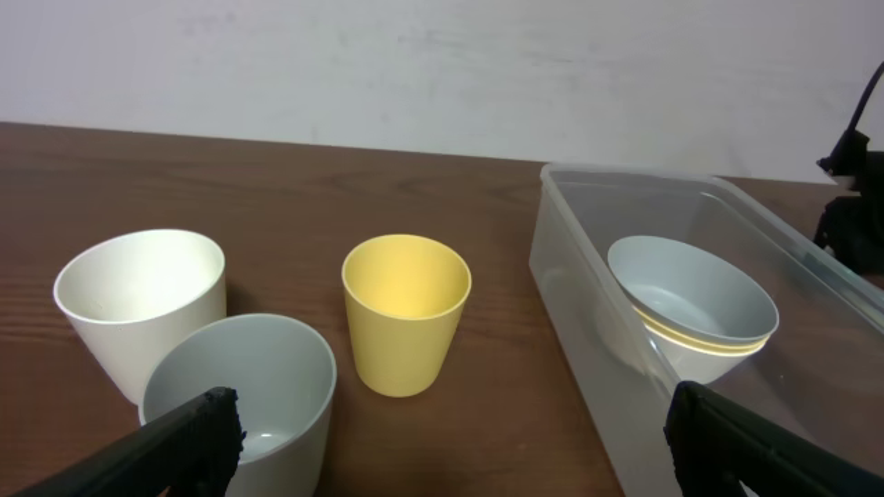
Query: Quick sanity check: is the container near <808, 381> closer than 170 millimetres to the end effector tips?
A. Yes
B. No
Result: B
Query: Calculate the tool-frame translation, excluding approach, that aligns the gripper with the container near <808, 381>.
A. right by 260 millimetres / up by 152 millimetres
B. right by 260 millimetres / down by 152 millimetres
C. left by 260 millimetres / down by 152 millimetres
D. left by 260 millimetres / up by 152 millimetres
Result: B
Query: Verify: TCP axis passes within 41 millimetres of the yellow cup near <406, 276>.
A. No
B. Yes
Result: A
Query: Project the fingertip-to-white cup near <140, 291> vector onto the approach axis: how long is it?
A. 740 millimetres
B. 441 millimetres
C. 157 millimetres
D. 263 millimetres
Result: C
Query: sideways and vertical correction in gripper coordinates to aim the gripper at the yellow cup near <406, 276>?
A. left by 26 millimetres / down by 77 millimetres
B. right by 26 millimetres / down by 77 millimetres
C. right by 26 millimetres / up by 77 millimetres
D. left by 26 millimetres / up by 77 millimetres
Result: A
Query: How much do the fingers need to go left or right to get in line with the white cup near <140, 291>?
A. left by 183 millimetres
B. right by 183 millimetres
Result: A
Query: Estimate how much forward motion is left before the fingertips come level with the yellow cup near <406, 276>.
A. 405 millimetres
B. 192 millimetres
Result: B
